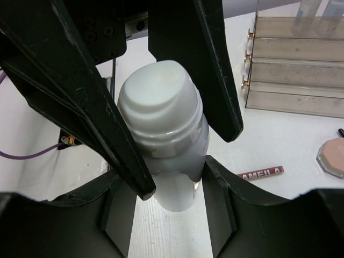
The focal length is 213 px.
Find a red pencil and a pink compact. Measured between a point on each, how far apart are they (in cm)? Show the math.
Red pencil: pixel (261, 172), depth ≈ 38.1 cm
Pink compact: pixel (330, 157), depth ≈ 35.8 cm
Gap in the image plane ≈ 11.5 cm
Depth gap = 38.1 − 35.8 = 2.3 cm
Distance = √(gap in the image plane² + depth gap²) = √(11.5² + 2.3²) = 11.7 cm
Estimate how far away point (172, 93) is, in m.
0.073
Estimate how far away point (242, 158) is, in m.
0.411
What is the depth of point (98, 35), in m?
0.107
